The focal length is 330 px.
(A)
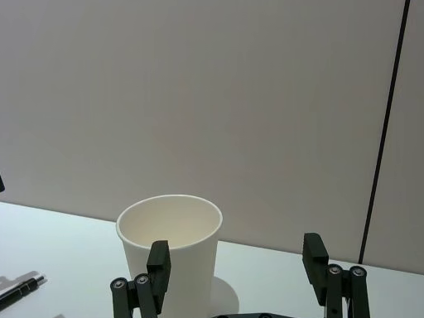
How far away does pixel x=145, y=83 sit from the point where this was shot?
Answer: 0.394 m
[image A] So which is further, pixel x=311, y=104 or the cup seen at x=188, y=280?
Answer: pixel x=311, y=104
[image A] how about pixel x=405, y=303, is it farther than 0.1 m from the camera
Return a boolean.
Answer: true
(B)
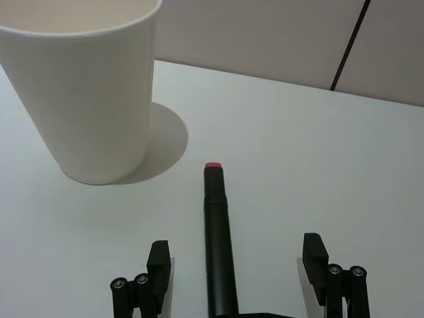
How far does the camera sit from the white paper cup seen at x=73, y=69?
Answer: 0.156 m
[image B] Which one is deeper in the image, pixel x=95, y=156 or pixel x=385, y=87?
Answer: pixel x=385, y=87
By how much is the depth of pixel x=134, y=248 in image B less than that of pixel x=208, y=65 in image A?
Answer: 0.156 m
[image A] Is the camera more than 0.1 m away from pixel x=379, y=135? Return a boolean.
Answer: true
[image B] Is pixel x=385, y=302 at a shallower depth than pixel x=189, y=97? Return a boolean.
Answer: true
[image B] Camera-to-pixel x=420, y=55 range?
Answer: 0.279 m
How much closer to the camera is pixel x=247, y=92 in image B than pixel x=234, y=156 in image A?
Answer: 0.077 m
